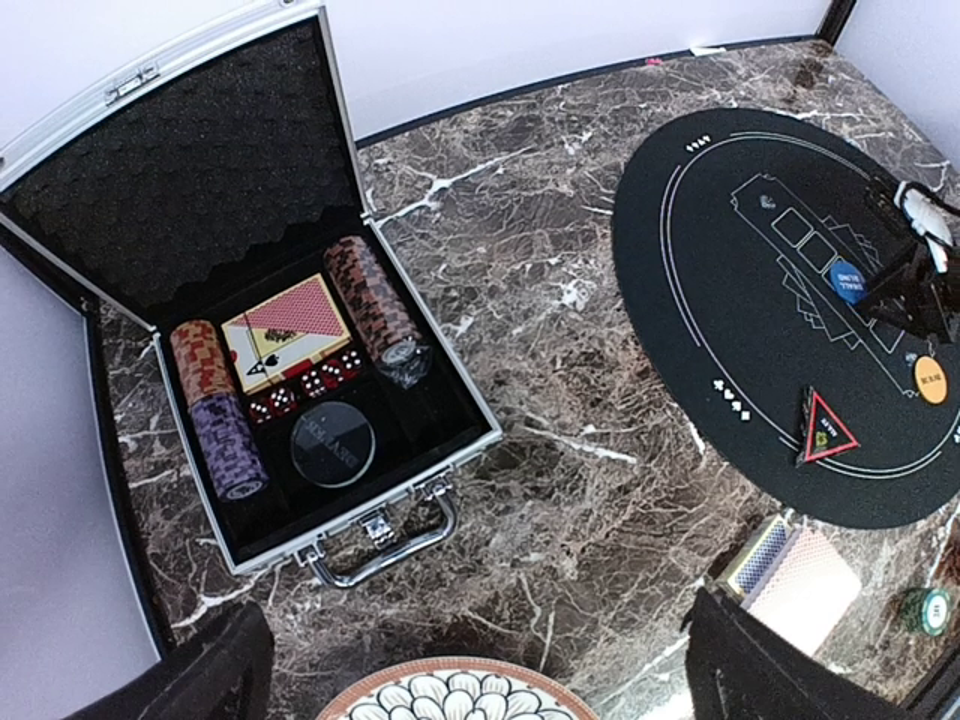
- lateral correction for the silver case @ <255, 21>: left
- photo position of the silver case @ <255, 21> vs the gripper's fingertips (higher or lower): higher
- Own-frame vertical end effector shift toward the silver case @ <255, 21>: up
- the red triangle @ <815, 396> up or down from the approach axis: down
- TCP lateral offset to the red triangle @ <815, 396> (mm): right 281
